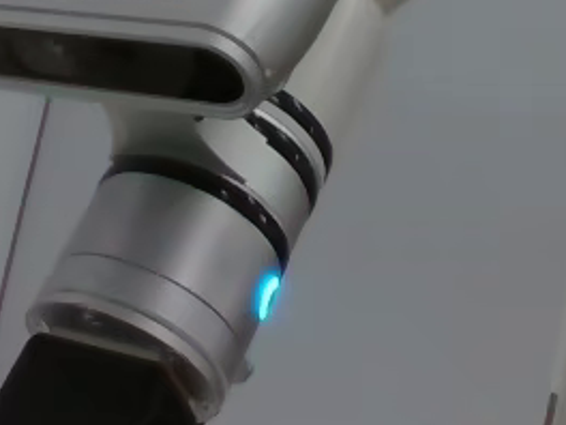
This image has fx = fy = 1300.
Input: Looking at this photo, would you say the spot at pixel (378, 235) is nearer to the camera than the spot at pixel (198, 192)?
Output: No
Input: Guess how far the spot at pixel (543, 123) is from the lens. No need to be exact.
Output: 32 inches
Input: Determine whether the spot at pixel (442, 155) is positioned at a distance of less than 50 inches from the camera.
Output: Yes
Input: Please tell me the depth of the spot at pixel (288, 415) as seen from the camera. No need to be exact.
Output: 34 inches
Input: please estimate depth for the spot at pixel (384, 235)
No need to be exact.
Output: 33 inches
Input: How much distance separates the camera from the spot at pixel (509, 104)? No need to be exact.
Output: 32 inches
